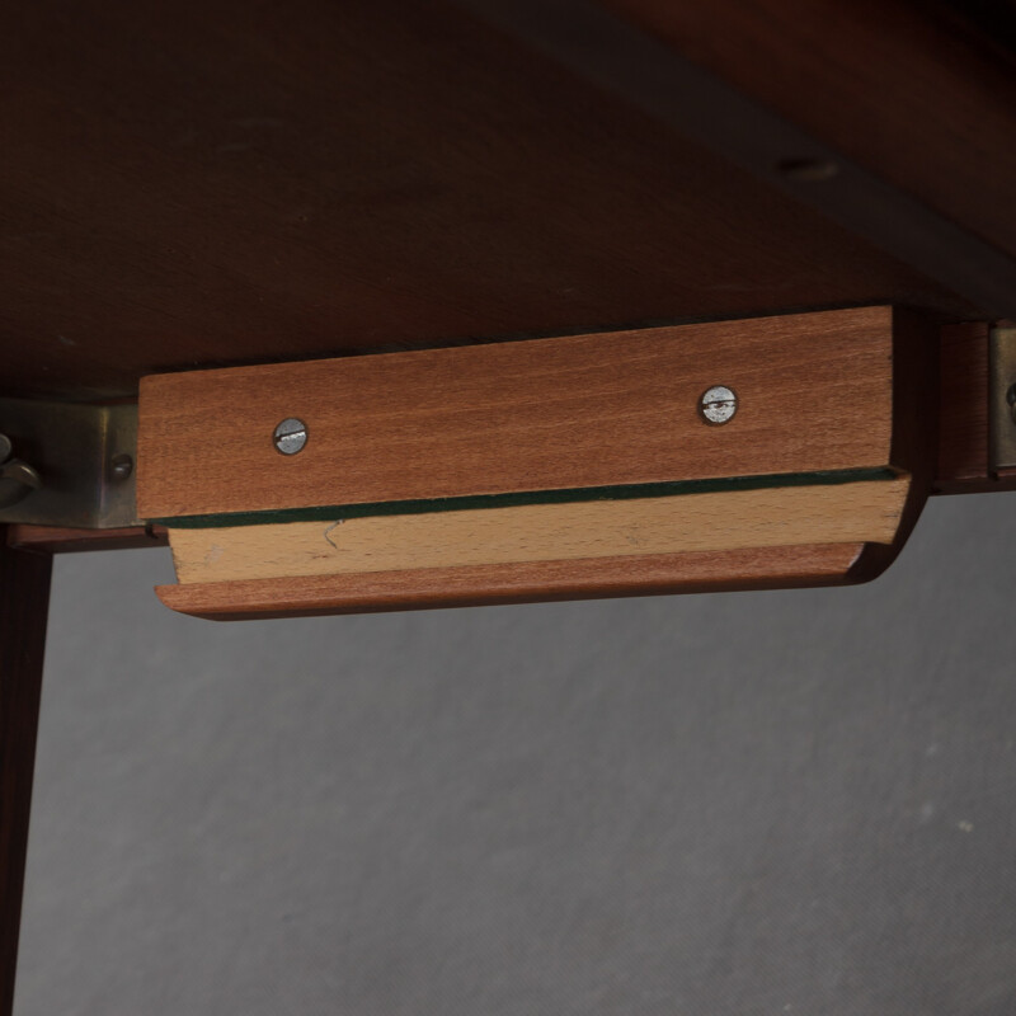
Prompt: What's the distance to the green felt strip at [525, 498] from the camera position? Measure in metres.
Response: 0.563 metres

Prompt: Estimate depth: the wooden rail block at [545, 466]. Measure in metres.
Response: 0.557 metres

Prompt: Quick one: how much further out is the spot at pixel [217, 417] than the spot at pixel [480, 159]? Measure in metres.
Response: 0.127 metres

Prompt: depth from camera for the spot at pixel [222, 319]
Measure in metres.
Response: 0.554 metres

